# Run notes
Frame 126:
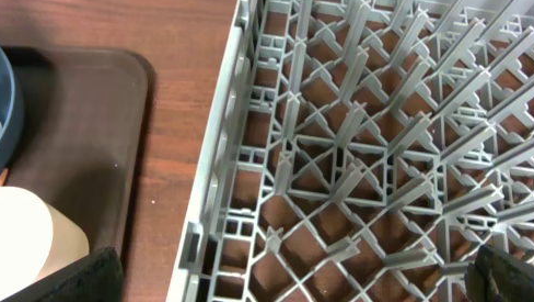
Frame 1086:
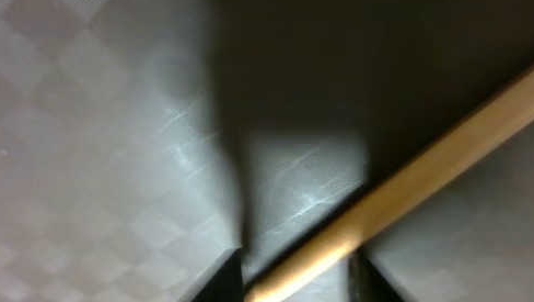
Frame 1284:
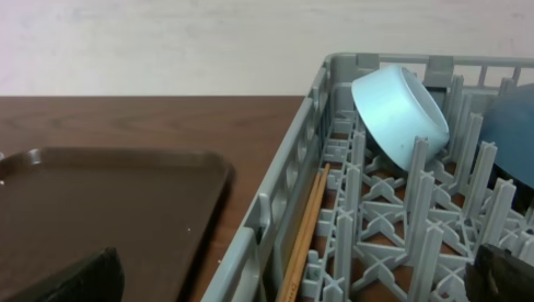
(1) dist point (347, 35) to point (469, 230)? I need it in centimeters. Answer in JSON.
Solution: {"answer_cm": 35.6}
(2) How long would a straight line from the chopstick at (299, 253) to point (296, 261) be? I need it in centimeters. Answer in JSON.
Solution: {"answer_cm": 0.9}
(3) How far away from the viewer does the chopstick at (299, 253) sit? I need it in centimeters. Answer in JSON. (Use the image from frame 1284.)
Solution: {"answer_cm": 28.6}
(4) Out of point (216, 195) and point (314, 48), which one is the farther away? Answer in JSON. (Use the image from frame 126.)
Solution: {"answer": "point (314, 48)"}
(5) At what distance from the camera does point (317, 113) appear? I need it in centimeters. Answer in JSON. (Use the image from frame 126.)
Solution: {"answer_cm": 34.8}
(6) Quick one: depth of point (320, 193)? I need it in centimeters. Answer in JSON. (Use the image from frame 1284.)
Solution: {"answer_cm": 35.6}
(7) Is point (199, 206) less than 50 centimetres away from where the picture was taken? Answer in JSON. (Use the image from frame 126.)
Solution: {"answer": true}
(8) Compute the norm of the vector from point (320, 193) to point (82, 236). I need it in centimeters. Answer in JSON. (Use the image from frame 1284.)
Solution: {"answer_cm": 23.7}
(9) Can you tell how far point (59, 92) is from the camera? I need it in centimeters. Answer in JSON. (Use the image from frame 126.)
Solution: {"answer_cm": 37.7}
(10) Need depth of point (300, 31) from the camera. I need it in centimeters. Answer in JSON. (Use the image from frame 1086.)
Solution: {"answer_cm": 6.8}
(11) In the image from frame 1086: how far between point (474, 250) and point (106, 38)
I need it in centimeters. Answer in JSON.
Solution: {"answer_cm": 10.1}
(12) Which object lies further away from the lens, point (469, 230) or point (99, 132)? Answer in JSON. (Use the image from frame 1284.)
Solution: {"answer": "point (99, 132)"}
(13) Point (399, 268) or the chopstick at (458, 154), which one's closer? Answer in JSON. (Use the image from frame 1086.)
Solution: {"answer": "chopstick at (458, 154)"}
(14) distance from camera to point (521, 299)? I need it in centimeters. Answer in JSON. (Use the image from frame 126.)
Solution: {"answer_cm": 7.0}
